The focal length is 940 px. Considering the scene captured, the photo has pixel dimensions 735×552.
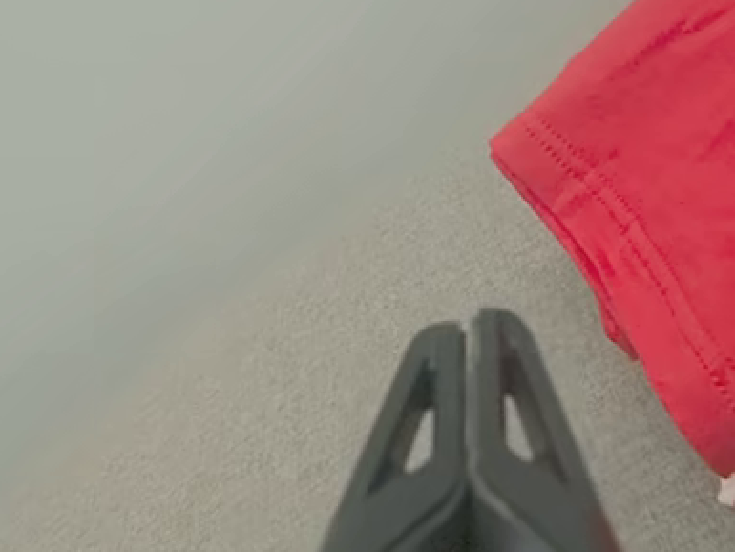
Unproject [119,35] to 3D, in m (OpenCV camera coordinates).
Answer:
(-0.213, -0.209, 0.837)

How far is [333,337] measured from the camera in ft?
1.38

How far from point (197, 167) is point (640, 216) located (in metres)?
0.71

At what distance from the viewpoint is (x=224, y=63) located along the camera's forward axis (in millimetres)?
850

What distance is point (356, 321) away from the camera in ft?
1.34

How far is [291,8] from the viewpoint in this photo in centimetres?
82.2

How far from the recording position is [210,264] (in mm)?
960

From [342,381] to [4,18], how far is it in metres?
0.59

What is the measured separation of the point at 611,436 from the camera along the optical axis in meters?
0.25

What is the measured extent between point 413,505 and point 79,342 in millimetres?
984

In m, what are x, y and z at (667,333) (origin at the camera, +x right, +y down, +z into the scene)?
(0.069, 0.013, 0.211)

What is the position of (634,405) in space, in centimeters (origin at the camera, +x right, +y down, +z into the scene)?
(7.4, 3.6, 25.5)

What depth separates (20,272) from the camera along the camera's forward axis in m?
0.97

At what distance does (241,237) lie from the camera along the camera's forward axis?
37.13 inches

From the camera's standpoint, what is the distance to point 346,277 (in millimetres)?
450
